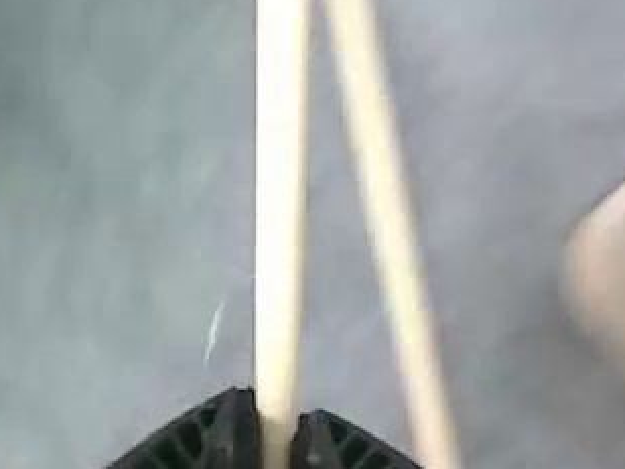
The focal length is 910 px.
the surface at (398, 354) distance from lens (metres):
0.227
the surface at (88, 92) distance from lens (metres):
0.220
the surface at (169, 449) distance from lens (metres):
0.116
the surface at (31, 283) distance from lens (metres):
0.222
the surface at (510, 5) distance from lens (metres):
0.222
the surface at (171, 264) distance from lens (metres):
0.223
